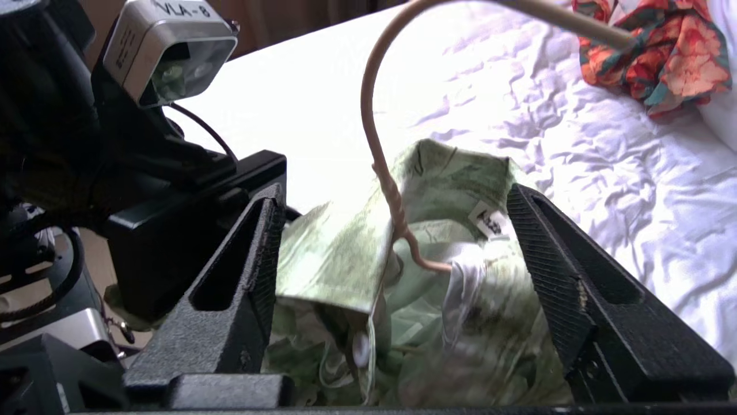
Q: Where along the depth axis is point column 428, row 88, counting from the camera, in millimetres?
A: Roughly 758mm.
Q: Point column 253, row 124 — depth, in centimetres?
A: Depth: 69.8cm.
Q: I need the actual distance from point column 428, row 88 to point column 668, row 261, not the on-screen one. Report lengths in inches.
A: I get 20.4in.
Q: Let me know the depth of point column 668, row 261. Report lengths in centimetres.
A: It's roughly 59.3cm from the lens.
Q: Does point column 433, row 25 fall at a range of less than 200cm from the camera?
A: yes
